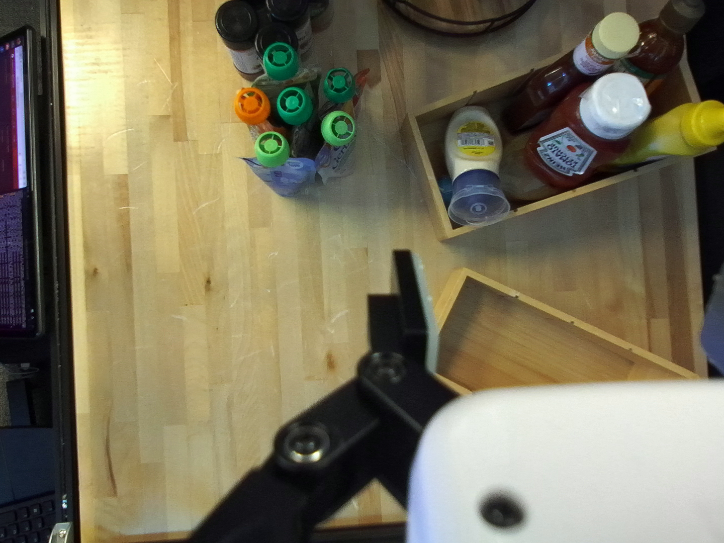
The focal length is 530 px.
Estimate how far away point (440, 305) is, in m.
0.609
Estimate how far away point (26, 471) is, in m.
0.814
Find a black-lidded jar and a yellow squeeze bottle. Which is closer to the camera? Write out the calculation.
Black-lidded jar: at (238, 25), depth ≈ 53.2 cm
Yellow squeeze bottle: at (684, 132), depth ≈ 47.4 cm
Comparison: 47.4 < 53.2
Closer: yellow squeeze bottle
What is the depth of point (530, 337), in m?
0.632
